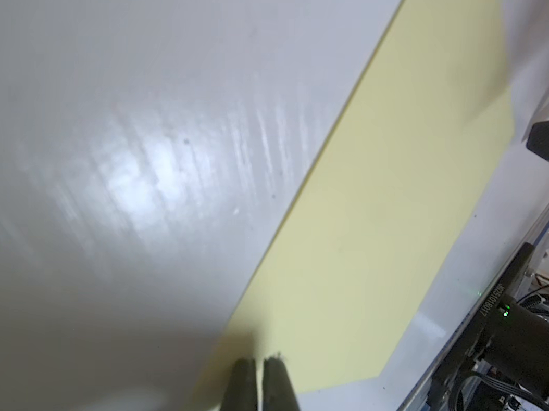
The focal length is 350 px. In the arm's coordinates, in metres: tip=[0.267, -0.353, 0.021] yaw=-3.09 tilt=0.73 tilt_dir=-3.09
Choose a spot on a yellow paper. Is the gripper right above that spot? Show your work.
Yellow paper: pixel (419, 139)
Where the gripper would land: (249, 365)
Error right in the image ~ 0.065 m
Error up in the image ~ 0.050 m
Image right, in the arm's axes = (cos(yaw), sin(yaw)) = (cos(-3.09), sin(-3.09)) = (-0.999, -0.052)
Image up, in the arm's axes = (-sin(yaw), cos(yaw)) = (0.052, -0.999)
Move = error right * image right + error up * image up = 0.065 * (-0.999, -0.052) + 0.050 * (0.052, -0.999) = (-0.062, -0.053) m
New position = tip + move = (0.267, -0.353) + (-0.062, -0.053) = (0.205, -0.406) m
Distance to move = sqrt((-0.062)**2 + (-0.053)**2) = 0.082 m
Lined up (within 0.02 m)? 0.082 >= 0.02, so no
